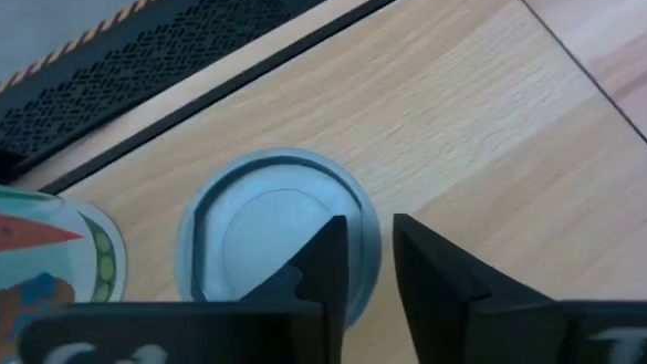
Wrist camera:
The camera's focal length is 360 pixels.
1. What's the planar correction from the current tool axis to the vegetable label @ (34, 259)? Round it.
Translate 10 cm to the left and 0 cm down.
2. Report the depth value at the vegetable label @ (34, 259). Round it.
The depth is 10 cm.
